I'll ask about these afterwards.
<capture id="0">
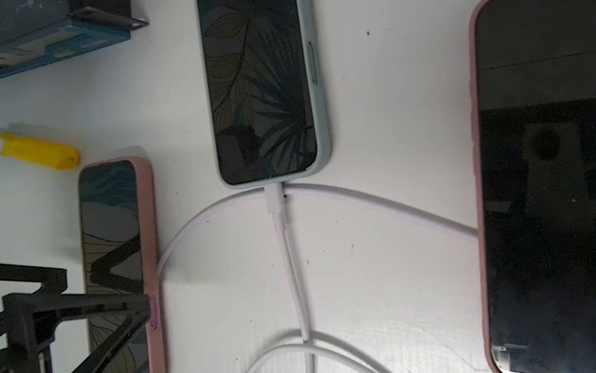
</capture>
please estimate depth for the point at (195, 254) 27.0 cm.
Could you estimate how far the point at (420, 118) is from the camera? 18.5 cm.
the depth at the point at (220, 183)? 25.5 cm.
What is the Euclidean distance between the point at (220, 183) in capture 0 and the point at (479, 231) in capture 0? 15.4 cm.
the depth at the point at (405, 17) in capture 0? 18.6 cm.
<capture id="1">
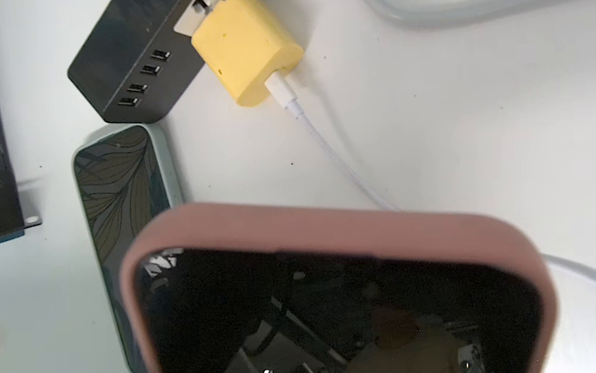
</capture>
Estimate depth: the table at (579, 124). 17.3 cm.
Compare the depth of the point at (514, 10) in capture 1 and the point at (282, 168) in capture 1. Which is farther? The point at (282, 168) in capture 1.
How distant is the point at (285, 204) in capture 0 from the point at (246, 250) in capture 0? 4.0 cm.
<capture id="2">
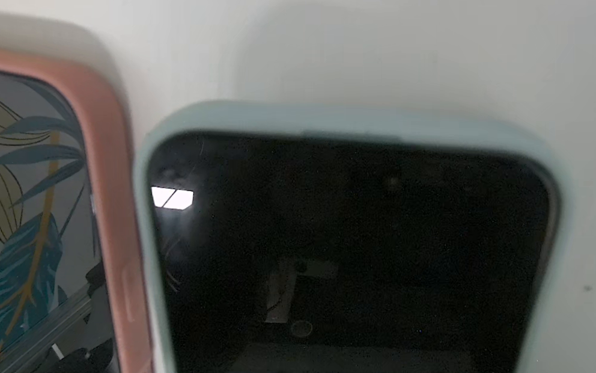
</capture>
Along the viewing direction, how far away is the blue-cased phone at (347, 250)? 7.4 cm.
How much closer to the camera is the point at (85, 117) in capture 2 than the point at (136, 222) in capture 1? 16.9 cm.
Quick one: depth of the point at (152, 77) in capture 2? 9.7 cm.
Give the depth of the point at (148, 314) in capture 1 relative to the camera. 7.8 cm.
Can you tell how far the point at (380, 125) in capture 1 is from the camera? 20.9 cm.
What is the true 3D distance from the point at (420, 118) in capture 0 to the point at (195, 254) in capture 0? 16.5 cm.
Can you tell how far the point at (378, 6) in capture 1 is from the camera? 19.8 cm.
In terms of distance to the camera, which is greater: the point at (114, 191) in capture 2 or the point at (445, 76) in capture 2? The point at (114, 191) in capture 2.
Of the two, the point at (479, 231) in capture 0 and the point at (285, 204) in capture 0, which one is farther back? The point at (285, 204) in capture 0.
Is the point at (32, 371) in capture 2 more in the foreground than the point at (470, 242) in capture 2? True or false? False.
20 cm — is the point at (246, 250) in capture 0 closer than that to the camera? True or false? False.
